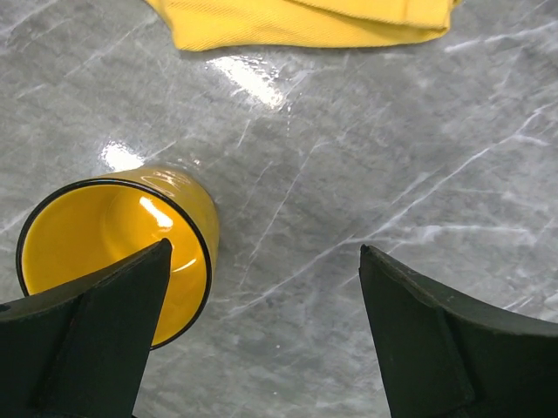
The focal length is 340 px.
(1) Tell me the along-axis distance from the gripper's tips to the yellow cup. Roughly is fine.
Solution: 0.05 metres
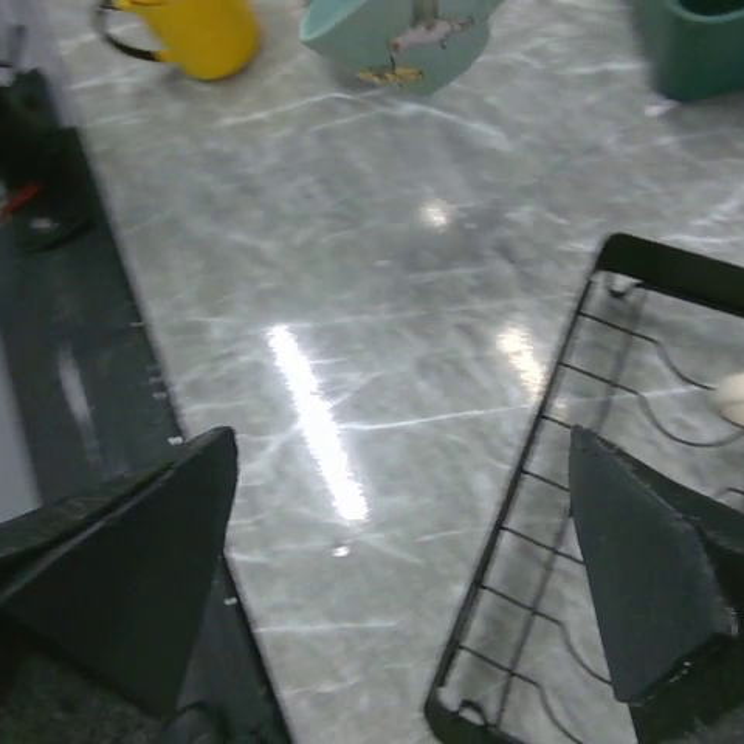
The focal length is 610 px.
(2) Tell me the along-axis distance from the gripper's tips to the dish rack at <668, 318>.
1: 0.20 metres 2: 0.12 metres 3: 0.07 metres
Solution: 1: 0.20 metres
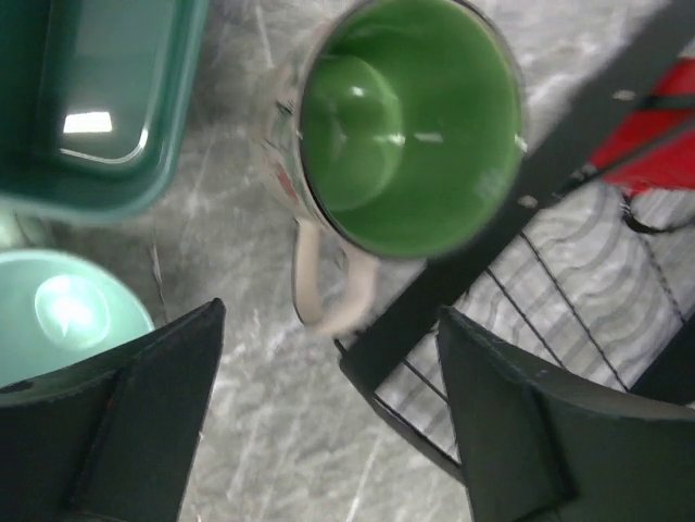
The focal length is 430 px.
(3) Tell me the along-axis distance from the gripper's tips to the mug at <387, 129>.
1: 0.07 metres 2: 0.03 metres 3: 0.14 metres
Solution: 3: 0.14 metres
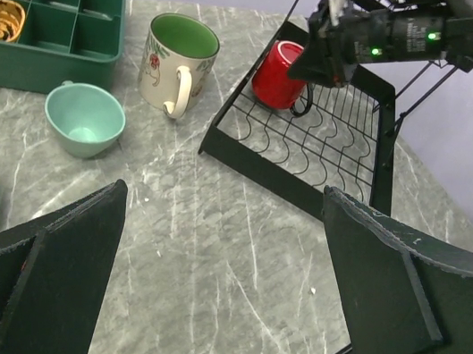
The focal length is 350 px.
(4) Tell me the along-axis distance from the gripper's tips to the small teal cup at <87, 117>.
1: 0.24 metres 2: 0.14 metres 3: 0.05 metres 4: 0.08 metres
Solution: 1: 0.24 metres
